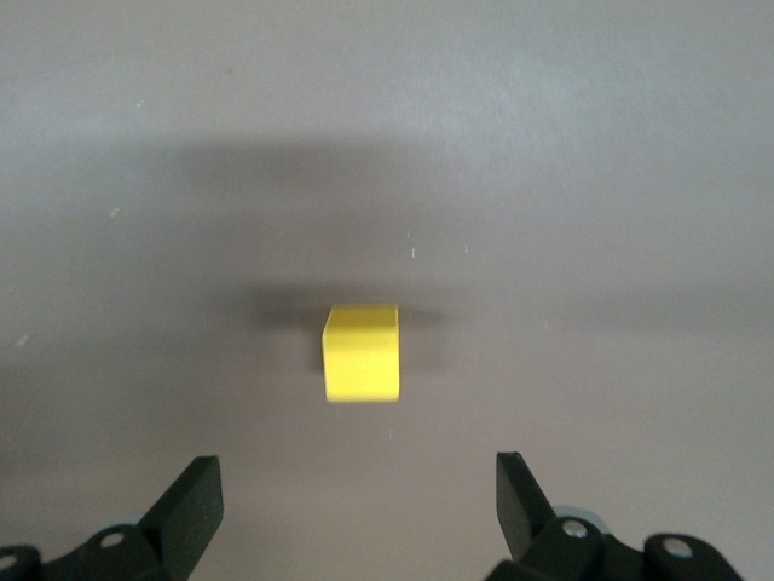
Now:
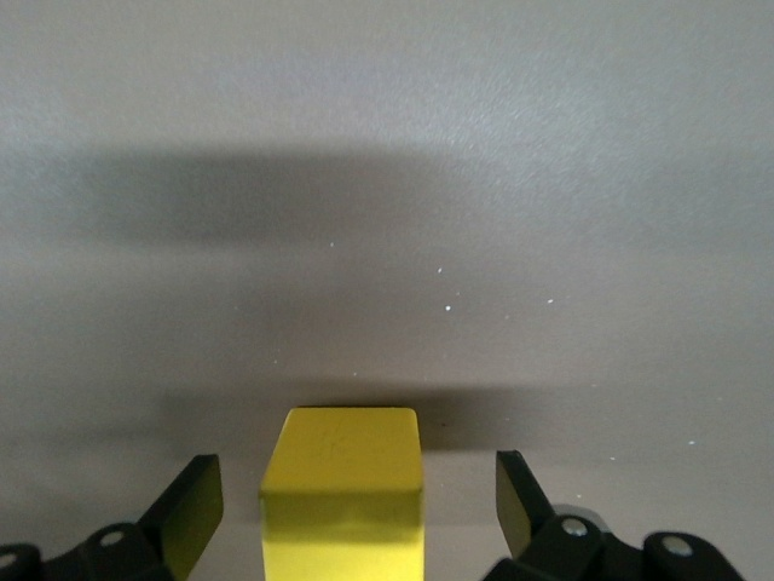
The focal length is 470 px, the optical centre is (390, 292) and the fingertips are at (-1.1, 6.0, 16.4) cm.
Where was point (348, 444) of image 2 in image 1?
[363, 326]
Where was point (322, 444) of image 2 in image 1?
[350, 324]
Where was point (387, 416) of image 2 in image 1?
[383, 309]
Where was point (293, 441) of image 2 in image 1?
[334, 323]
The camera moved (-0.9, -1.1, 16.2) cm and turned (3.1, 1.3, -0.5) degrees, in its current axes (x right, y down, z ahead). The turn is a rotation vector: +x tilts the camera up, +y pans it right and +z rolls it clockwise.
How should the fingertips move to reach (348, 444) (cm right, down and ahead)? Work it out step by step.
In image 1: (363, 326)
Lens distortion: small
With the camera's turn undone = (363, 326) rotated by (-3.1, -1.3, 0.5) degrees = (352, 351)
Shift in y = 351 - 444 = -93 px
Pixels from centre = 351 - 292 = 59 px
Depth = (focal length * move down - pixels from centre * move ahead) / shift = (470 * (-1.1) - 59 * 16.2) / (-93) = (-517 - 955.8) / (-93) = -1472.8 / (-93) = 15.8 cm
Right of the camera = (x - centre x) * depth / focal length = (348 - 390) * 15.8 / 470 = -1.4 cm
Down from the camera = (y - centre y) * depth / focal length = (444 - 292) * 15.8 / 470 = 5.1 cm
From the fingertips = (right, down, depth) - fingertips = (-1.4, 5.1, 15.8) - (-1.1, 6.0, 16.4) = (-0.3, -0.9, -0.6) cm
Between the fingers? yes
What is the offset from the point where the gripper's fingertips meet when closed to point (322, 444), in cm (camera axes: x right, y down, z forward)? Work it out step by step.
In image 1: (350, 324)
Lens distortion: small
With the camera's turn undone = (350, 324) rotated by (-3.1, -1.3, 0.5) degrees = (339, 349)
Shift in y = 349 - 444 = -95 px
Pixels from centre = 349 - 292 = 57 px
Depth = (focal length * move down - pixels from centre * move ahead) / shift = (470 * (-1.1) - 57 * 16.2) / (-95) = (-517 - 923.4) / (-95) = -1440.4 / (-95) = 15.2 cm
Right of the camera = (x - centre x) * depth / focal length = (322 - 390) * 15.2 / 470 = -2.2 cm
Down from the camera = (y - centre y) * depth / focal length = (444 - 292) * 15.2 / 470 = 4.9 cm
From the fingertips = (right, down, depth) - fingertips = (-2.2, 4.9, 15.2) - (-1.1, 6.0, 16.4) = (-1.1, -1.1, -1.2) cm
Between the fingers? maybe
